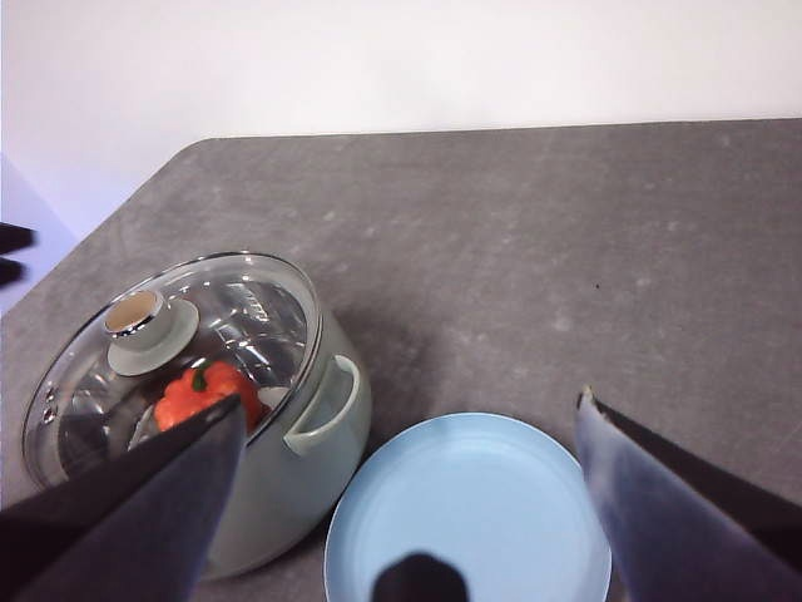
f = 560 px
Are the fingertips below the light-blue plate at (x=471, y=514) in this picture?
No.

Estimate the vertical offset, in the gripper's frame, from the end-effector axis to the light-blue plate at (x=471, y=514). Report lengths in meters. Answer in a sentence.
You'd move 0.233 metres down.

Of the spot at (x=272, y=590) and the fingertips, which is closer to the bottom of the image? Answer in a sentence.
The spot at (x=272, y=590) is nearer the bottom of the image than the fingertips.

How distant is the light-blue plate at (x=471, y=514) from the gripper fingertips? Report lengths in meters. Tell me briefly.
About 0.325 metres straight-line.

